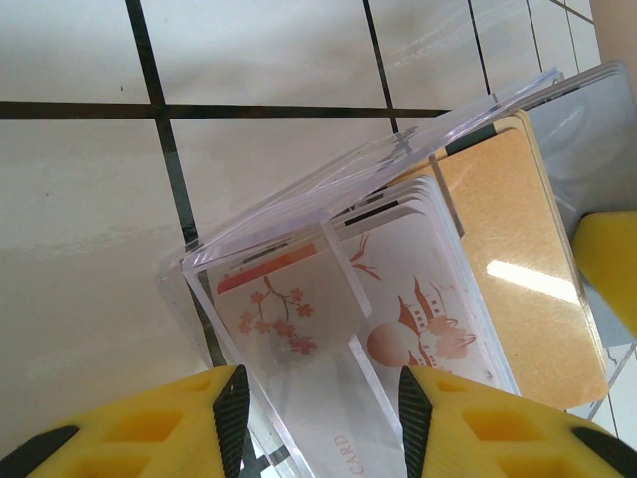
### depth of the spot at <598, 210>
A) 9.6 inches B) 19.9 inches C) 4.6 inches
C

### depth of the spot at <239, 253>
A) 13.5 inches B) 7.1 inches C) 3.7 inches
C

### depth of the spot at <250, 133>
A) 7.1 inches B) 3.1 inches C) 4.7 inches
C

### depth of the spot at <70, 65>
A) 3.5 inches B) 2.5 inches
A

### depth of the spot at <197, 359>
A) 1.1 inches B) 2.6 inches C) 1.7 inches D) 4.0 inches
D

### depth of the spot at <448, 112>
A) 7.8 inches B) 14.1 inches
A

